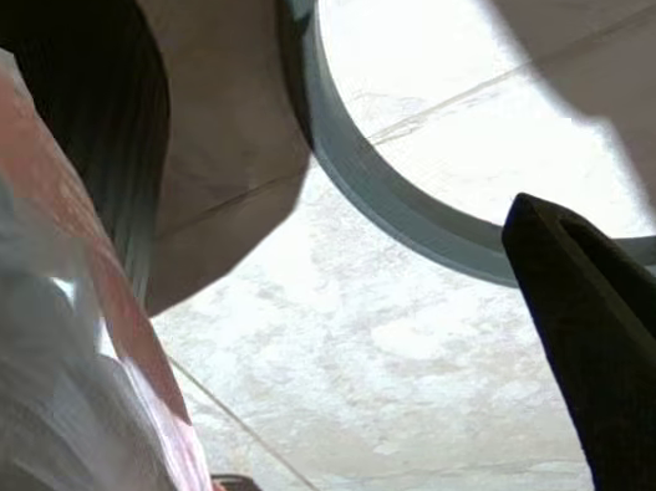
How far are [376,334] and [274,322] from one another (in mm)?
51

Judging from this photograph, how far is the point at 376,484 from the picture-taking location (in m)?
0.517

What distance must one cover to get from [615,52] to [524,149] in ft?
0.158

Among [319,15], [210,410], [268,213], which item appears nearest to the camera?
[319,15]

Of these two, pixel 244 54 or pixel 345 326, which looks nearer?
pixel 244 54

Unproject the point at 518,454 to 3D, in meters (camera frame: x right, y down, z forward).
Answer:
(0.105, 0.119, 0.485)

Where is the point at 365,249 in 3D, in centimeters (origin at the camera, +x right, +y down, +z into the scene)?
(1.5, 0.2, 37.0)

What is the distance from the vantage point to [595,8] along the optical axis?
286 millimetres

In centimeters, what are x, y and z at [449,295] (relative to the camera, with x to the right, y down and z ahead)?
(5.4, 2.3, 39.2)

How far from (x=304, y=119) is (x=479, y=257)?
0.104 meters

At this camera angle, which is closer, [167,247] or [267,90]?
[267,90]

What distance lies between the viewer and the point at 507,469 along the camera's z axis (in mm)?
496

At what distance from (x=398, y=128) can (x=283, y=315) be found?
12.7 centimetres

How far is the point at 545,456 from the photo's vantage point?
0.485m

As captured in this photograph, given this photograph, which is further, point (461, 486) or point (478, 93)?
point (461, 486)

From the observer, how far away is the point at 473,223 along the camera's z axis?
35.4 centimetres

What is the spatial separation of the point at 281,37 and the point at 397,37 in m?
0.041

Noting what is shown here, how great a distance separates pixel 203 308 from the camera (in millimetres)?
406

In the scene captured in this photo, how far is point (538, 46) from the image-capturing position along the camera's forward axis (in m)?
0.297

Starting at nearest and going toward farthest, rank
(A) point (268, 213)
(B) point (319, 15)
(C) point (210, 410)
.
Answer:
(B) point (319, 15) → (A) point (268, 213) → (C) point (210, 410)

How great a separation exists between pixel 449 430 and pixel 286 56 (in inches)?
10.29

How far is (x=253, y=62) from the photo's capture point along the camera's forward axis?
0.985 ft

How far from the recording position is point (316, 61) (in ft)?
0.960
